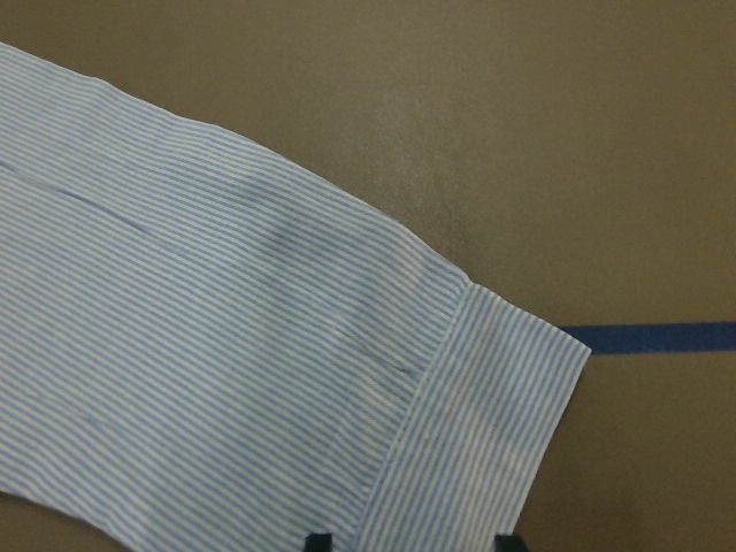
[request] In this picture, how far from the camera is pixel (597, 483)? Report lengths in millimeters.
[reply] Approximately 158mm.
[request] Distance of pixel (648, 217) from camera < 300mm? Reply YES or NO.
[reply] YES.
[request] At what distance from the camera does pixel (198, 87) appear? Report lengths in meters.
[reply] Close to 0.225m.
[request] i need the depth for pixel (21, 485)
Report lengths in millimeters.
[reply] The depth is 167mm.
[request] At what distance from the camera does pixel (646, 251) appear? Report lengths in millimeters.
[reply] It's about 185mm away.
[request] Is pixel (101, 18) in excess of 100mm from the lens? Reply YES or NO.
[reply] YES.
